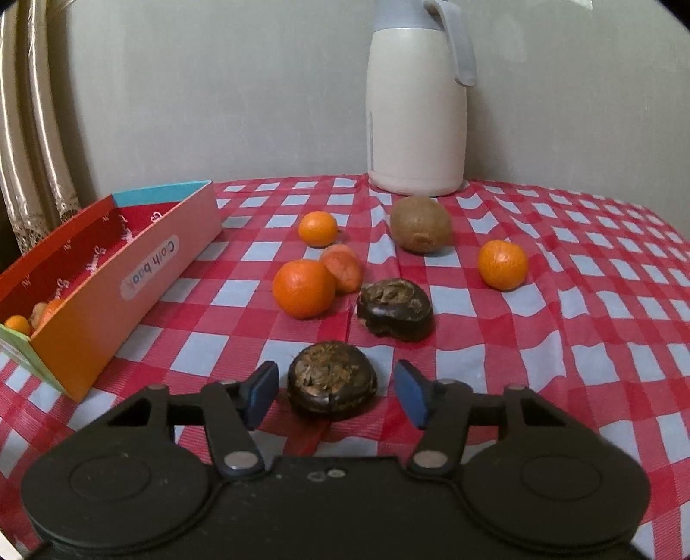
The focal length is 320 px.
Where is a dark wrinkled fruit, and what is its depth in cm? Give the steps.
Location: (393, 308)
Edges: (356, 309), (432, 309)
Apparent size = 432 − 356 = 76 px
True size ≈ 4.3 cm
Depth = focal length × true size ÷ apparent size = 320 × 4.3 ÷ 76 = 18.1 cm
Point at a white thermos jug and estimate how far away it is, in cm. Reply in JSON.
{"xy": [422, 65], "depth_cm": 26.8}
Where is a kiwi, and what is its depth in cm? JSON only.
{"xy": [420, 224], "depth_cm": 23.6}
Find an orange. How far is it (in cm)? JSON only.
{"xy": [501, 263], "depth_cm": 19.7}
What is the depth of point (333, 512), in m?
0.044
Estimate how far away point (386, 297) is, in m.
0.174
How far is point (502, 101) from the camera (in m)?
0.374
